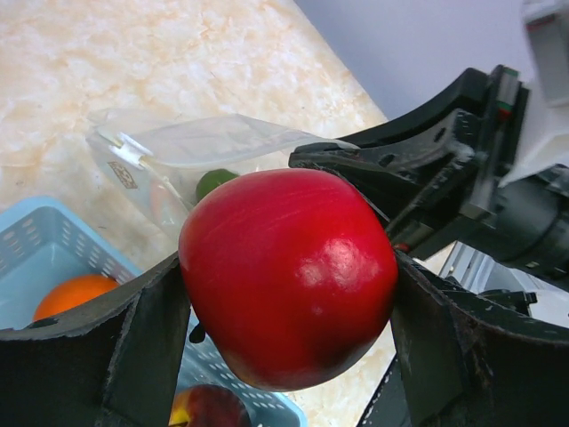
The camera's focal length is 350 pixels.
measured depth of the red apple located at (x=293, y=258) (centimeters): 10.0
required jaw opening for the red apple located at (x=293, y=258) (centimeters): 6.7
